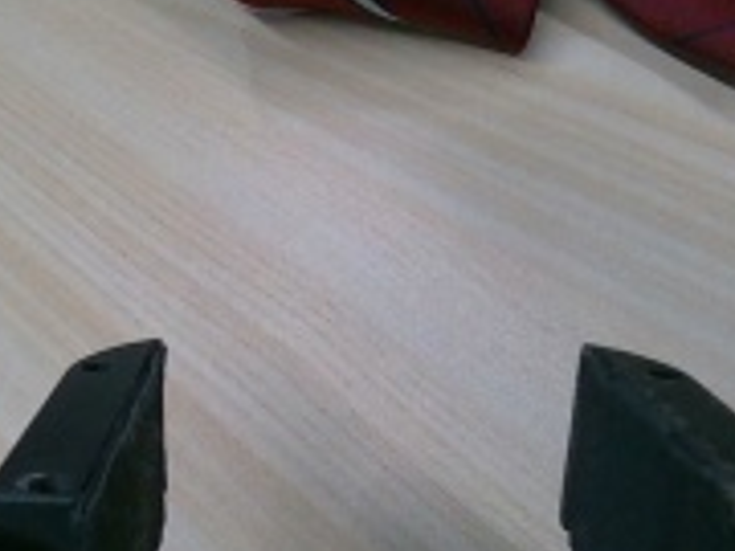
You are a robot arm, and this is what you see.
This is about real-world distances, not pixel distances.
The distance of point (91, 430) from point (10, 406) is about 3.4 inches.
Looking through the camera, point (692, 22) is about 6.5 inches away.
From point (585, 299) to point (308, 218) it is 2.0 inches.
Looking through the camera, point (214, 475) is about 5.6 inches away.
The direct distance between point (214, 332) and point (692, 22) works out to 3.9 inches.
